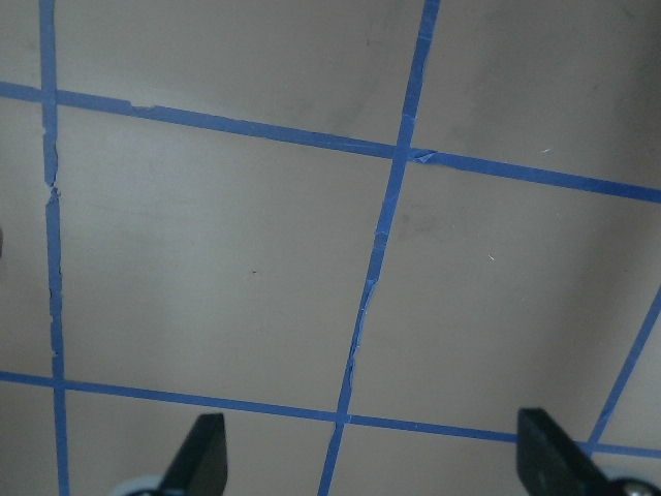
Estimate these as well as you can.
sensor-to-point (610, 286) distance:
0.38 meters.
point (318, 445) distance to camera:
0.43 meters.
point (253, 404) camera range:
0.42 meters.
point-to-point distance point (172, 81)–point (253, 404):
0.27 meters.
